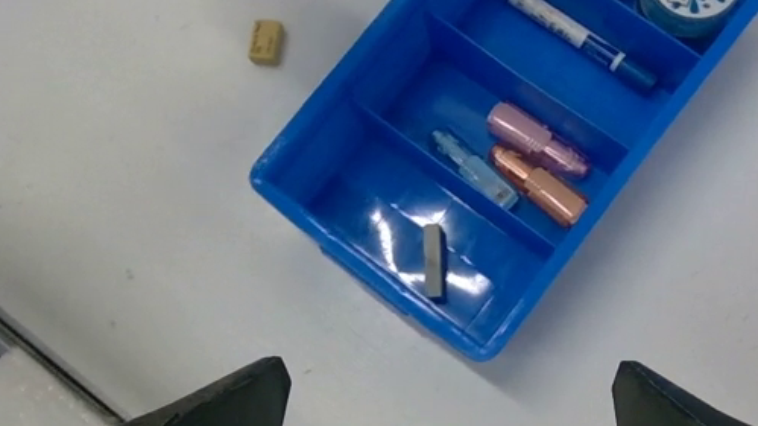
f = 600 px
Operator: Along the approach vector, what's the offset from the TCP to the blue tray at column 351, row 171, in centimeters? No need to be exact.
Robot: Around 29 centimeters
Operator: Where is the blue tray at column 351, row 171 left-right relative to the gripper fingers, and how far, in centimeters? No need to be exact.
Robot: 9 centimeters to the left
